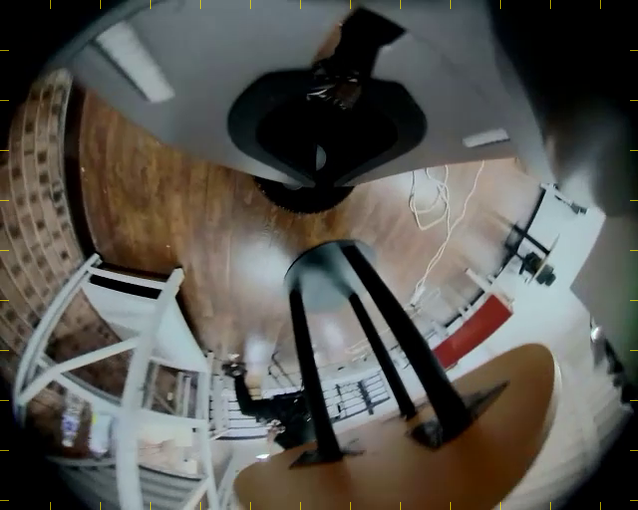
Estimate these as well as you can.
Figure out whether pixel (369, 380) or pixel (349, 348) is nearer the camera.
pixel (349, 348)
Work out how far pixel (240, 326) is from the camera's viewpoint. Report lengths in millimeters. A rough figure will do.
813
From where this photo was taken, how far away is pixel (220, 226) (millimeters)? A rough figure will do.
466
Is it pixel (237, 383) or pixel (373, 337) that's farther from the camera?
pixel (237, 383)
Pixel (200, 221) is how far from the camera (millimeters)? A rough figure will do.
433
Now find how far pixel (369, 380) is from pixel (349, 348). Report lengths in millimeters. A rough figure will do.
3592
